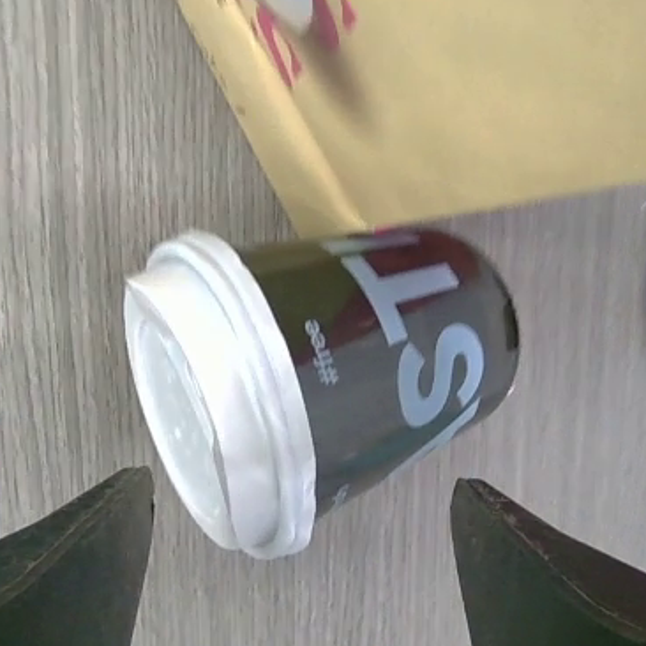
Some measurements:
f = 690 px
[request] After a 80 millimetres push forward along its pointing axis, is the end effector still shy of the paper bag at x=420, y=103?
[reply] No.
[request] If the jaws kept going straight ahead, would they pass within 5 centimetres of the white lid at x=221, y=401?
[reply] Yes.
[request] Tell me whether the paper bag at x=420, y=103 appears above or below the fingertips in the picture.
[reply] Above.
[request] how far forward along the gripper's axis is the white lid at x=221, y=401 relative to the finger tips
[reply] 1.6 centimetres.
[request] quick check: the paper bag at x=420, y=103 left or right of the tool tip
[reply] Right.
